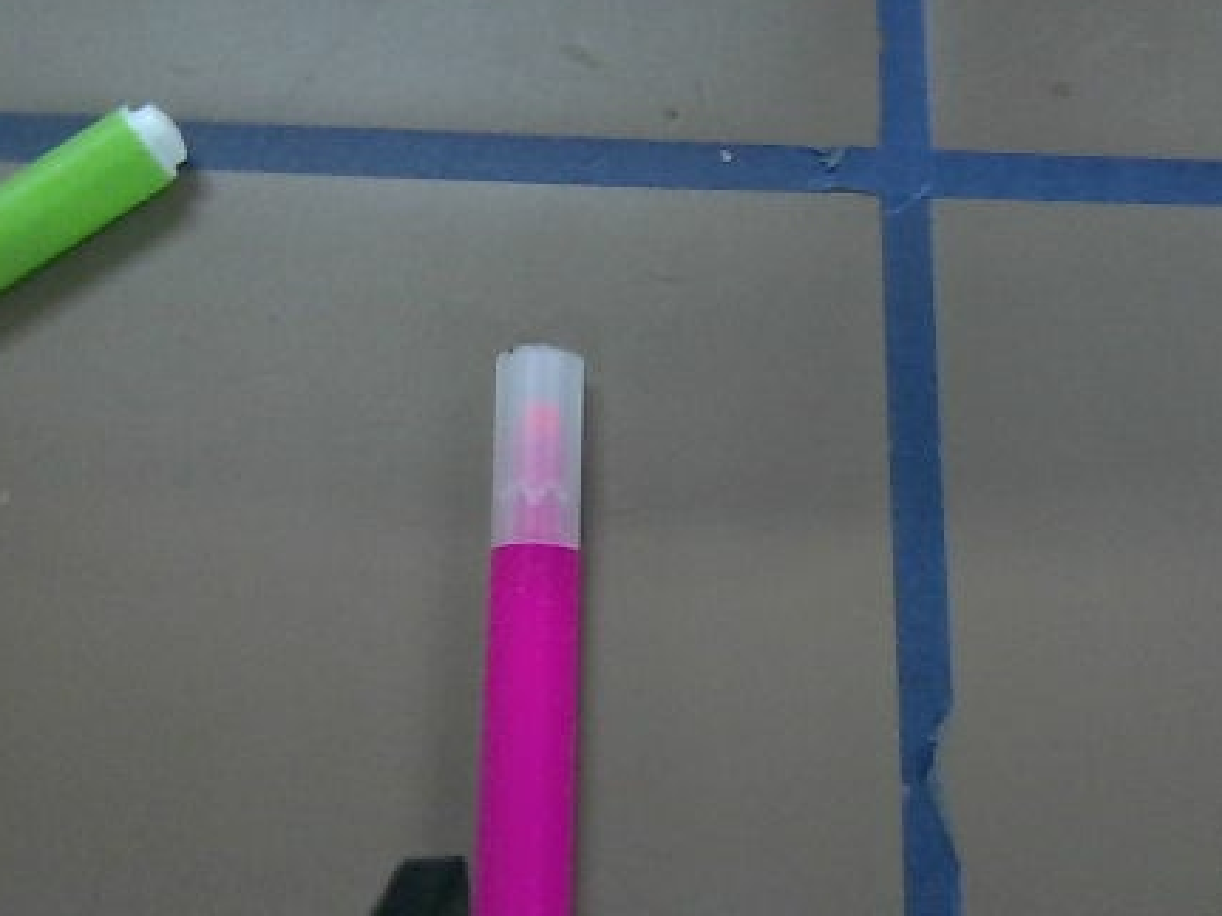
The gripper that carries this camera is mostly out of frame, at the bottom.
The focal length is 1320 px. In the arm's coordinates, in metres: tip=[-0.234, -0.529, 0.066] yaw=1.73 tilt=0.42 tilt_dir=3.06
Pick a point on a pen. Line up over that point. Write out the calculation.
Pen: at (523, 815)
Where the gripper would land: (777, 872)
Gap right in the picture ≈ -0.042 m
Gap up in the picture ≈ 0.010 m
Picture right, in the arm's axes = (cos(yaw), sin(yaw)) = (cos(1.73), sin(1.73)) = (-0.159, 0.987)
Picture up, in the arm's axes = (-sin(yaw), cos(yaw)) = (-0.987, -0.159)
Move = gap right × picture right + gap up × picture up = -0.042 × (-0.159, 0.987) + 0.010 × (-0.987, -0.159) = (-0.003, -0.043) m
Goal = tip + move = (-0.234, -0.529) + (-0.003, -0.043) = (-0.237, -0.572) m
Distance to move = √((-0.003)² + (-0.043)²) = 0.043 m
Lined up before moving (within 0.02 m)? 0.043 ≥ 0.02, so no
